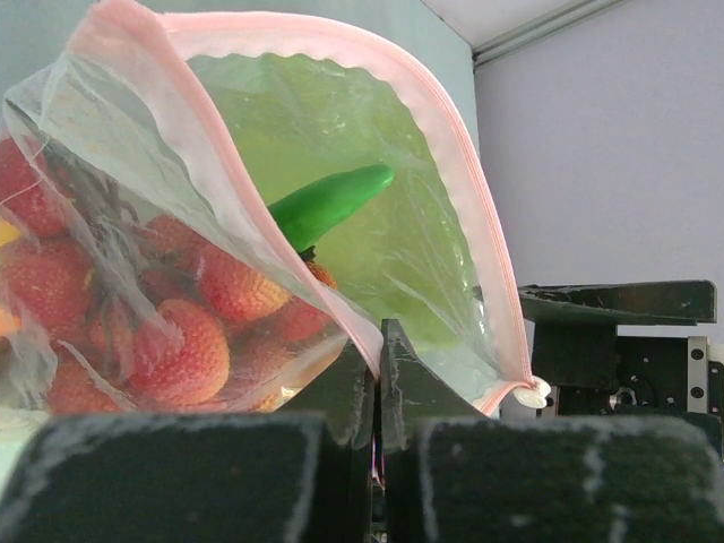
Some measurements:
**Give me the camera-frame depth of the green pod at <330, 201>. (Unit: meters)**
The green pod at <330, 201> sits about 0.186 m away.

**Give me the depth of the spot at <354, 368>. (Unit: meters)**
The spot at <354, 368> sits about 0.106 m away.

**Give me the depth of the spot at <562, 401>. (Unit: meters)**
The spot at <562, 401> sits about 0.276 m away.

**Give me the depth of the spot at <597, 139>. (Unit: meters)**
The spot at <597, 139> sits about 0.792 m away.

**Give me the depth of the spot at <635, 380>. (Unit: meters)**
The spot at <635, 380> sits about 0.262 m away.

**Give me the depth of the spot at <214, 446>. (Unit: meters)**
The spot at <214, 446> sits about 0.034 m away.

